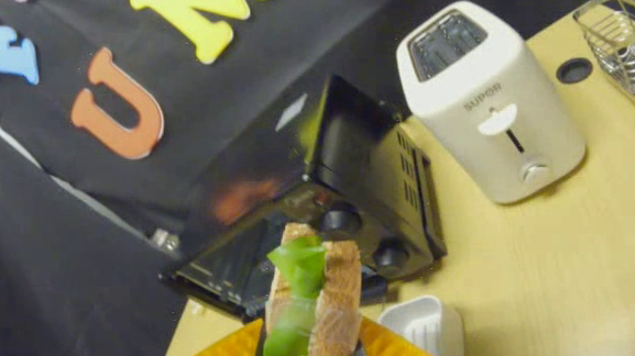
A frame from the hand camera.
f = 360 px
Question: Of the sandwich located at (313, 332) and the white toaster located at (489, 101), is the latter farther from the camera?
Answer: Yes.

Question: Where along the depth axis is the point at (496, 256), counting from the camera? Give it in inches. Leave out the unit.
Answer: 13.0

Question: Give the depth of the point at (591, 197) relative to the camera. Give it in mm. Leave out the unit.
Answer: 276

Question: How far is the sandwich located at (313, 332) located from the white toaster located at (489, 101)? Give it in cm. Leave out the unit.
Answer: 24.1

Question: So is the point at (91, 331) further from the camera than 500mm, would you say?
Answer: Yes.

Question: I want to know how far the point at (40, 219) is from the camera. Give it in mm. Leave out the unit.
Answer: 807

